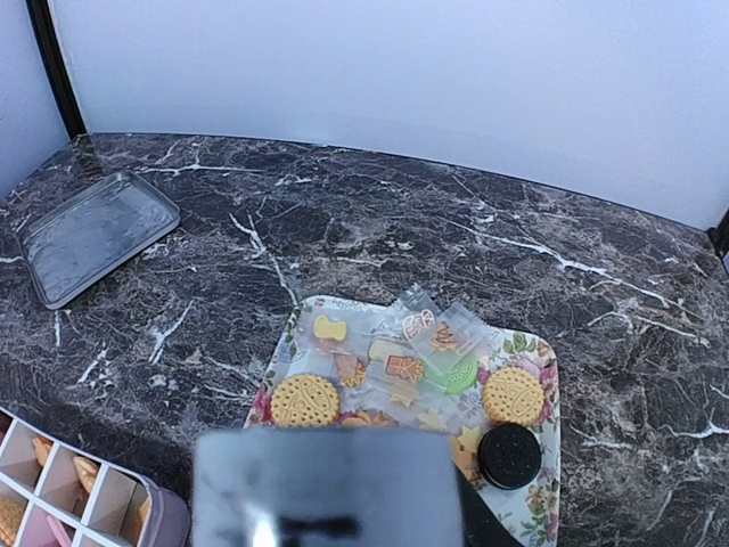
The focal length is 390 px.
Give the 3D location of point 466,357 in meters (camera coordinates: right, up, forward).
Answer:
(0.083, -0.061, 0.275)

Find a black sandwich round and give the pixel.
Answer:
(509, 454)

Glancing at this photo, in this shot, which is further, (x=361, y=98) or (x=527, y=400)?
(x=361, y=98)

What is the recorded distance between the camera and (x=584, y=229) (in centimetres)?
40.6

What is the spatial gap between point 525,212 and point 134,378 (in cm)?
43.5

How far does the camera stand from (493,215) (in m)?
0.416

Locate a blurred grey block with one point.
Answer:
[325, 490]

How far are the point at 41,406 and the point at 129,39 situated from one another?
55.1 cm

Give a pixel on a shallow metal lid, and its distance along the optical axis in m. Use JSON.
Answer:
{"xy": [97, 234], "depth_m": 0.391}

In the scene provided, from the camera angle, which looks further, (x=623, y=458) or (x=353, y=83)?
(x=353, y=83)

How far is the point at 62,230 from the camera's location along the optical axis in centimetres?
39.6

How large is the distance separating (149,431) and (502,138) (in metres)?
0.509

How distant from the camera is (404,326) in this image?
0.293 meters

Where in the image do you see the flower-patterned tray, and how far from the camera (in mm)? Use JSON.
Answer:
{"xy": [545, 344], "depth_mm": 283}

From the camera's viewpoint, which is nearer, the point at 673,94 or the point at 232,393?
the point at 232,393

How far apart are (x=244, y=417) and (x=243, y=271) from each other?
0.473 feet

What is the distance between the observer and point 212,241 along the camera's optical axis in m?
0.384

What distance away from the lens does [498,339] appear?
287 mm

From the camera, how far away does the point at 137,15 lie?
447 millimetres

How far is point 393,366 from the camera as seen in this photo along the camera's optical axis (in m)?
0.276

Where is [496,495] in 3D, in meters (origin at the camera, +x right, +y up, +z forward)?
(0.090, -0.140, 0.209)
